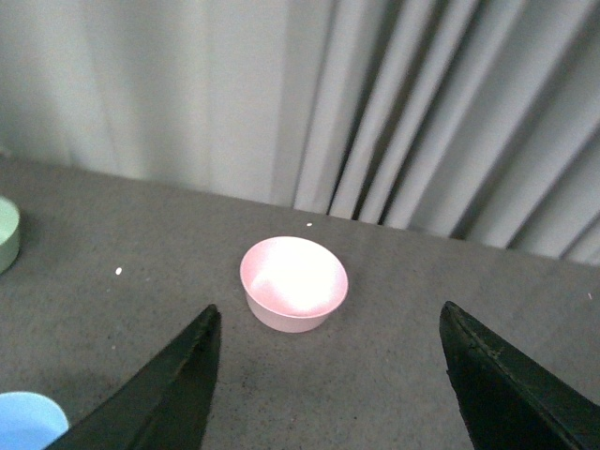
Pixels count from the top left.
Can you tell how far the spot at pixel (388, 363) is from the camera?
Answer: 40.5 cm.
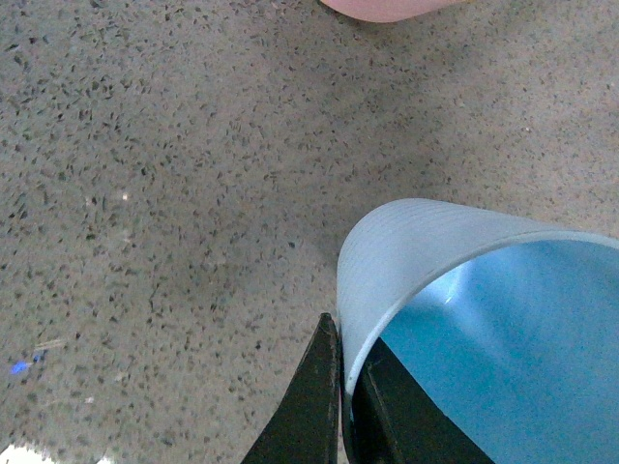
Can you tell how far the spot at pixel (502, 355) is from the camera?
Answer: 13.3 cm.
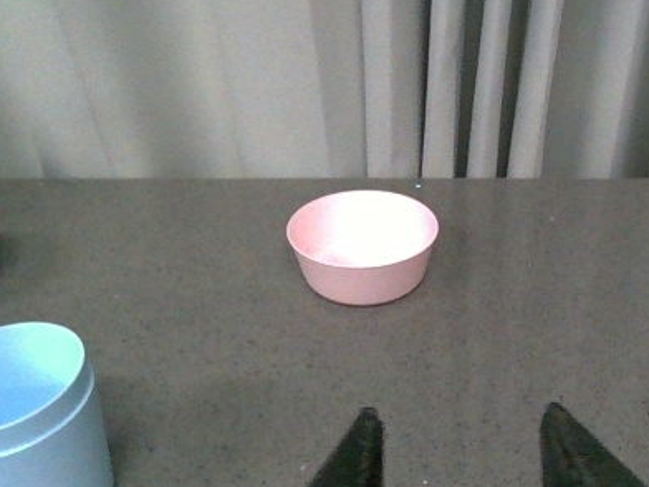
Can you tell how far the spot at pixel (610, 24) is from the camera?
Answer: 61.3 cm.
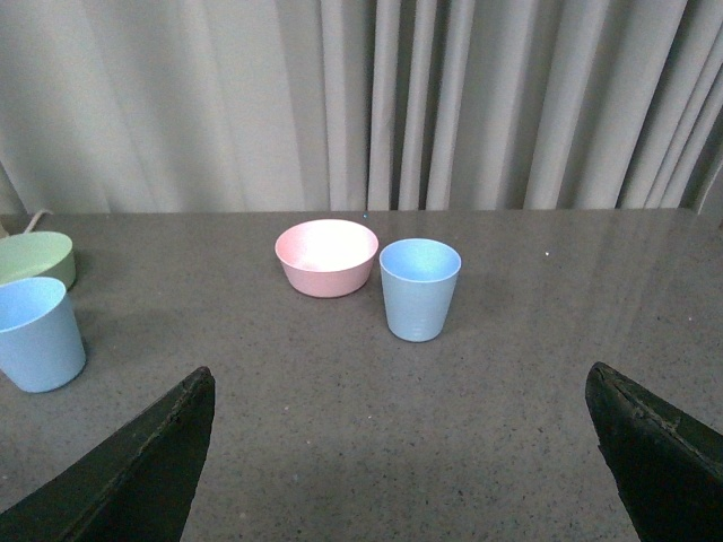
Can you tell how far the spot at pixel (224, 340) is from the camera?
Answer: 45.4 cm.
